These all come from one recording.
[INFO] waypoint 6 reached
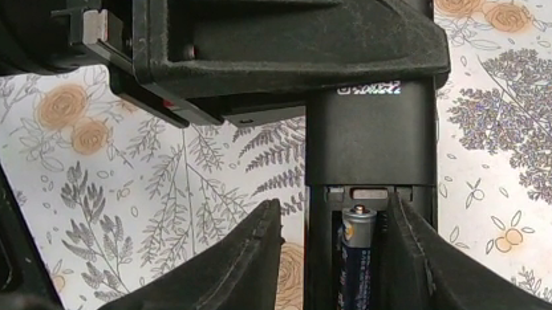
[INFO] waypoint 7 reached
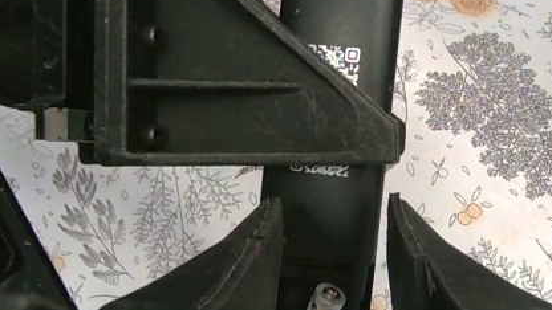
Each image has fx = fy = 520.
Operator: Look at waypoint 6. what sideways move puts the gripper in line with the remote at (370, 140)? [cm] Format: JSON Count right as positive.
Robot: {"right_cm": 1.1}
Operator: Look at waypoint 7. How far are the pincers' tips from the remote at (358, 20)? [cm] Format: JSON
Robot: {"answer_cm": 5.9}
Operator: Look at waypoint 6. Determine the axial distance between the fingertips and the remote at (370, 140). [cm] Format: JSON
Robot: {"answer_cm": 1.7}
